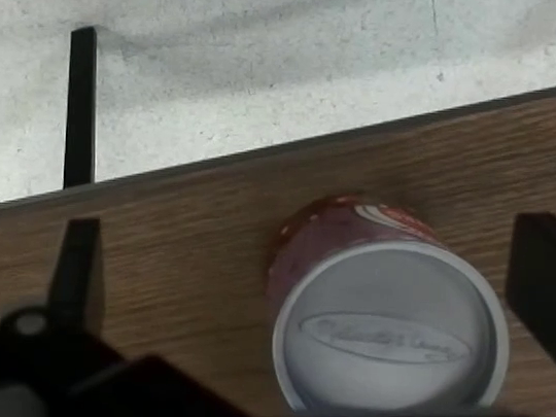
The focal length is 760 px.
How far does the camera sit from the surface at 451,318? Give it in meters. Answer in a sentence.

From the viewpoint of this photo, the surface at 451,318 is 0.215 meters away.

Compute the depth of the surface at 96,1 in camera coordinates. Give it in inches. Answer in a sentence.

The surface at 96,1 lies at roughly 39.7 inches from the camera.

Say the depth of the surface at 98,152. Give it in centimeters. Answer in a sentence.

The range from the camera to the surface at 98,152 is 106.2 centimeters.

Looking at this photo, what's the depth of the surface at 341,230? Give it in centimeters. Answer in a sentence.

From the viewpoint of this photo, the surface at 341,230 is 23.1 centimeters away.

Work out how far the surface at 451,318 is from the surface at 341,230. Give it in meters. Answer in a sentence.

distance from the surface at 451,318 to the surface at 341,230 is roughly 0.040 meters

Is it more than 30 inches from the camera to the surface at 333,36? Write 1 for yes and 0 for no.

1

